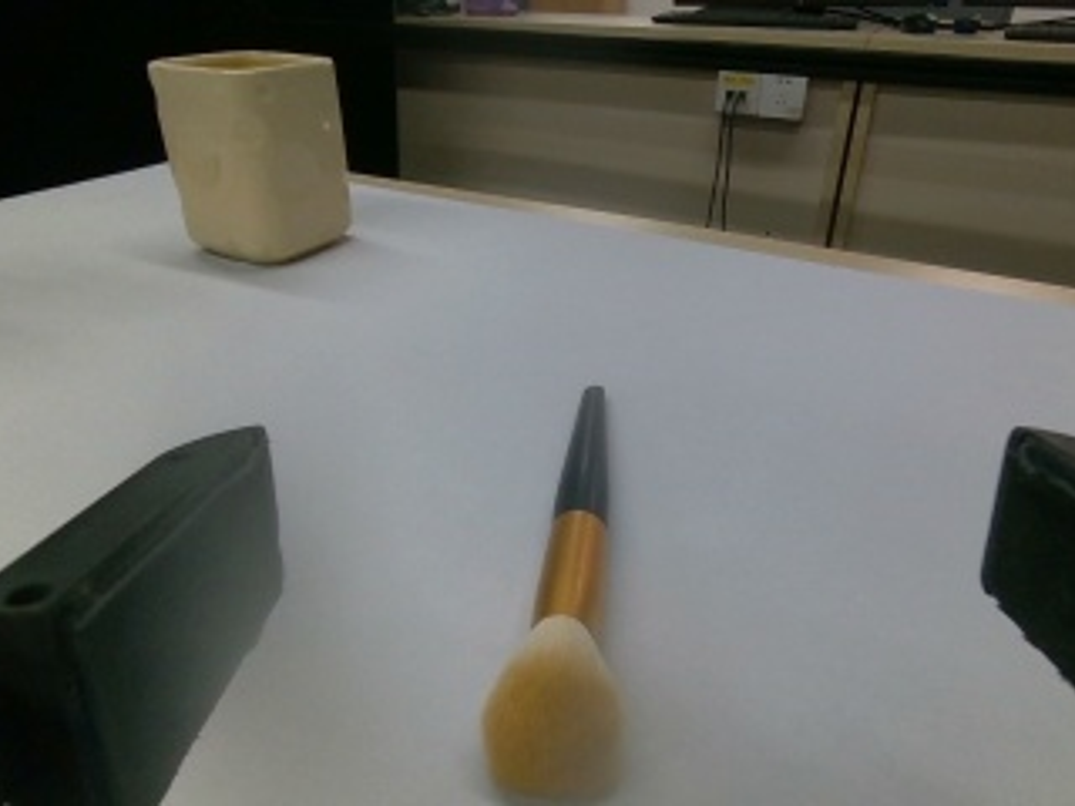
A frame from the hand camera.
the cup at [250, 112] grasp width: 0.094 m.
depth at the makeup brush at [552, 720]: 0.149 m.
